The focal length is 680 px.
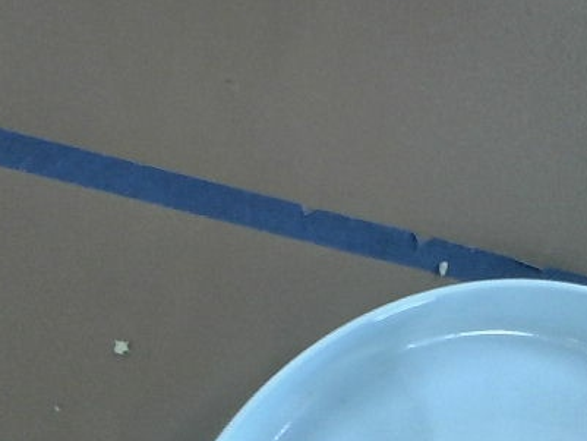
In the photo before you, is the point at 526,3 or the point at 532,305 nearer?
the point at 532,305

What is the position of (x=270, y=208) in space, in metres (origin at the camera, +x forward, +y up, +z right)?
(0.184, 0.003, -0.006)

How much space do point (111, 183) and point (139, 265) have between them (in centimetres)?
2.3

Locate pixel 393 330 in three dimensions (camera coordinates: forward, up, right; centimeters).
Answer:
(17.0, -2.7, 2.5)

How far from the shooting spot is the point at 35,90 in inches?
7.12

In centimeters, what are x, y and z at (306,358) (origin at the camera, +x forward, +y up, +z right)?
(16.1, -3.2, 0.3)

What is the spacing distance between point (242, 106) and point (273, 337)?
0.063m

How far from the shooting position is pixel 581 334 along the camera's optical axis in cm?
17.9

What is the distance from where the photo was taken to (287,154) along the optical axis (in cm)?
18.7

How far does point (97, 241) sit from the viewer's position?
7.00 inches

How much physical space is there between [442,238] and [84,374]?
10.1 cm

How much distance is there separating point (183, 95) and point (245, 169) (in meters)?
0.026

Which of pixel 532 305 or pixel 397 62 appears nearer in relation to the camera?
pixel 532 305

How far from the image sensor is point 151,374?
175 mm

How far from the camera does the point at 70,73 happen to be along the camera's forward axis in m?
0.183

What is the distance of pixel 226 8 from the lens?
0.624 feet

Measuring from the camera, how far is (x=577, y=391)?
18.1 cm

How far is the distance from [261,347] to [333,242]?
0.110 ft

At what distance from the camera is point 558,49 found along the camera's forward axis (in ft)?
0.657

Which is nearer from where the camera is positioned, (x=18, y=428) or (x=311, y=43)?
(x=18, y=428)
